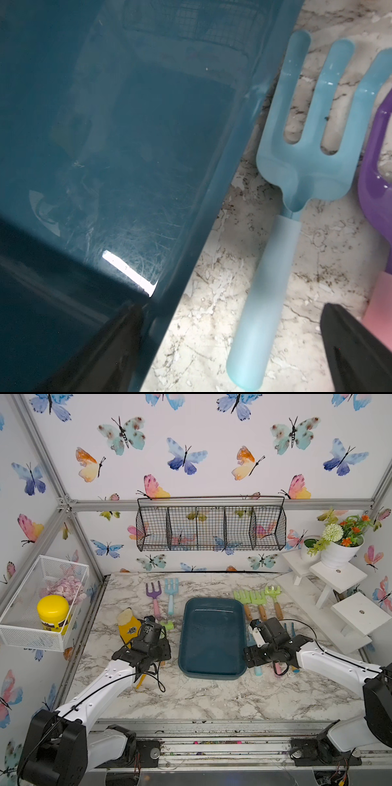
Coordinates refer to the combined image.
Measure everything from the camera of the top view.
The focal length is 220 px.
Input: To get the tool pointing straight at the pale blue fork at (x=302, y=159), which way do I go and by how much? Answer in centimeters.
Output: The lateral and vertical move bringing the gripper in line with the pale blue fork at (x=302, y=159) is 5.0 cm to the right and 4.2 cm up.
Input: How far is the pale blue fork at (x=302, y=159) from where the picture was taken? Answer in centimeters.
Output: The pale blue fork at (x=302, y=159) appears at a camera distance of 14.8 cm.
